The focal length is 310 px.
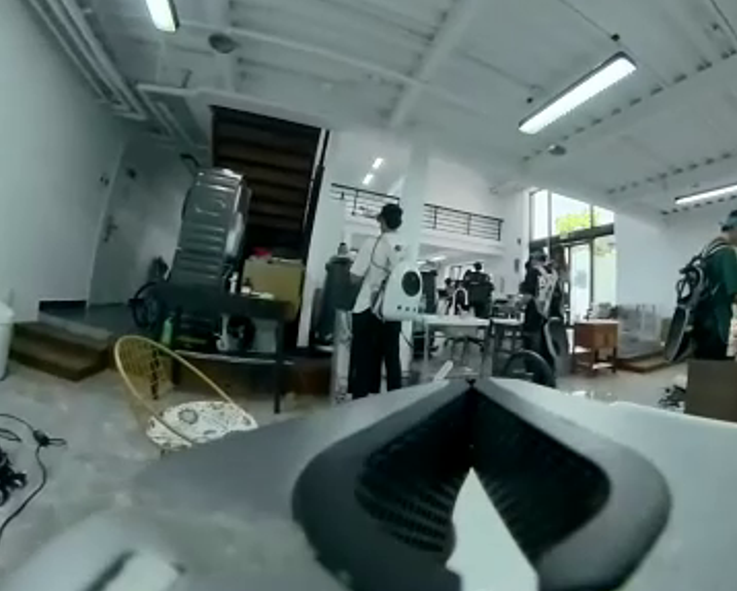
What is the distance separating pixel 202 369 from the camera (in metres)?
2.60

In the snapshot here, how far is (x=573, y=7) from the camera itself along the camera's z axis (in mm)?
1089

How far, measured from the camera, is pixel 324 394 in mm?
2934

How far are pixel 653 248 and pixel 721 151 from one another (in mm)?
2677

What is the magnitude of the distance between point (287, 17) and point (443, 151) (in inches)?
82.02

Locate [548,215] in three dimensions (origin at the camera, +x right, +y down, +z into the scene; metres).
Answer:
(3.079, -1.321, 4.609)

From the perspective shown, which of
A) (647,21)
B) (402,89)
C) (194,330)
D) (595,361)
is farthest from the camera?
(595,361)

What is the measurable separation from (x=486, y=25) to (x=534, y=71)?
24.43 inches

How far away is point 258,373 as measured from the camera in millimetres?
2721

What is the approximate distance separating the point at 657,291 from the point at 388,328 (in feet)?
16.93

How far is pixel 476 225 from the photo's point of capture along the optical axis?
17.213 ft

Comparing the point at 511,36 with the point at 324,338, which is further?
the point at 324,338

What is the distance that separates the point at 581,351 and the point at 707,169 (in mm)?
3044

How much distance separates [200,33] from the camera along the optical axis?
6.700 feet

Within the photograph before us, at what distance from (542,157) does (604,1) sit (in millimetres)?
2217

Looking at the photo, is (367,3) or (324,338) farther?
(324,338)

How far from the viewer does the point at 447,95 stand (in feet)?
7.12

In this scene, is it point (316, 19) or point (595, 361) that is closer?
point (316, 19)

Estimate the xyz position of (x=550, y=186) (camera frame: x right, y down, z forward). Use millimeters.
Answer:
(2415, -1425, 3487)

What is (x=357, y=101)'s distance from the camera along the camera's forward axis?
2816 mm

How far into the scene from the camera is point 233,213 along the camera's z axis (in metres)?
3.00

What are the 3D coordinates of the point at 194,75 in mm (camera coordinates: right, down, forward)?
(-1928, -2070, 2653)

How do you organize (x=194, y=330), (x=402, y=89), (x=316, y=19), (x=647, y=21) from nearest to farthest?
1. (x=647, y=21)
2. (x=316, y=19)
3. (x=402, y=89)
4. (x=194, y=330)
